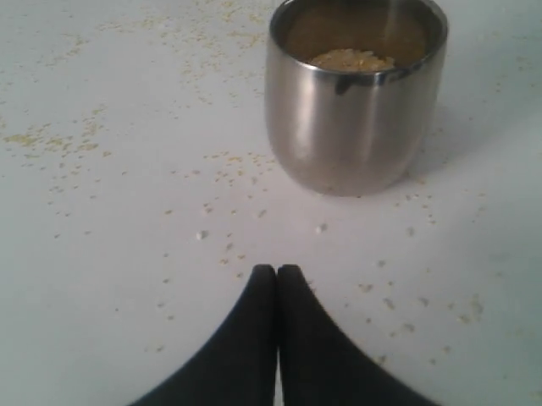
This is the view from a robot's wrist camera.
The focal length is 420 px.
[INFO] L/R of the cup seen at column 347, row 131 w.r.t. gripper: Right.
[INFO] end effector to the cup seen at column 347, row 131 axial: 5.3 cm.
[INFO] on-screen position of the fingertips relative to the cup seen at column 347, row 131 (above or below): Below.
